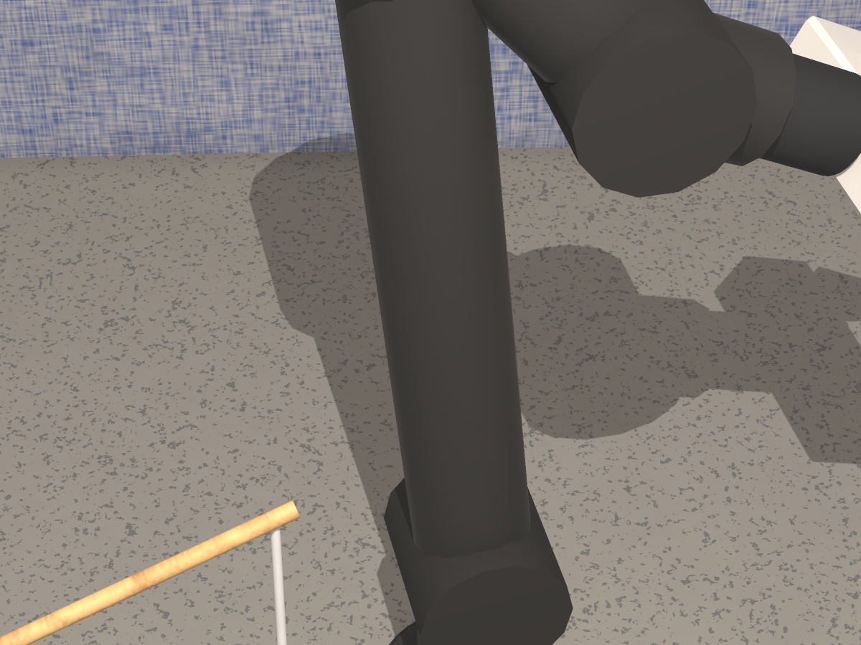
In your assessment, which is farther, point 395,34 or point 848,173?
point 848,173

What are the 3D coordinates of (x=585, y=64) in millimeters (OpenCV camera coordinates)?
(69, -114, 847)

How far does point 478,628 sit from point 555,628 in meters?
0.05

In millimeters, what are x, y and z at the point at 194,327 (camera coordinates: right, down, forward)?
(-181, 4, 1466)

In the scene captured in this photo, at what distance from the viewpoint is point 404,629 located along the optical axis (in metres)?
1.19

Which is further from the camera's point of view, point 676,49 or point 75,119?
point 75,119

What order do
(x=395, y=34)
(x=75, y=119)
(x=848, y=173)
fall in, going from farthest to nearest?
(x=75, y=119), (x=848, y=173), (x=395, y=34)

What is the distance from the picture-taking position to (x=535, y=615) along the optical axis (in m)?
1.06

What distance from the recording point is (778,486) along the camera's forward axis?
1335 millimetres

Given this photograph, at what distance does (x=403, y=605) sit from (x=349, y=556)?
5.7 cm

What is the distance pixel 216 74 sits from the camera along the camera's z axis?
5.253 ft

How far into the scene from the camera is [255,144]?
1647 mm

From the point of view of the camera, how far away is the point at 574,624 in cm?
123.4

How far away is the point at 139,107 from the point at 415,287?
754 millimetres

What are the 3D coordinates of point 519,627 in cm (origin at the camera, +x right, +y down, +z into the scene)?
(5.0, 17.0, 106.6)

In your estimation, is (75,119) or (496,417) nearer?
(496,417)

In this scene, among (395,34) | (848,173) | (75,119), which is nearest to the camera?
(395,34)

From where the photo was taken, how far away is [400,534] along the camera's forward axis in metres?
1.09

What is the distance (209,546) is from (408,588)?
42.7cm

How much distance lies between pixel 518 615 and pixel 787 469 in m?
0.36

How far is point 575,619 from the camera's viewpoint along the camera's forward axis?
1237 millimetres

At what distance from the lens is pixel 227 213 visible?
158.2cm

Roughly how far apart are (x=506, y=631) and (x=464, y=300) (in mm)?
231
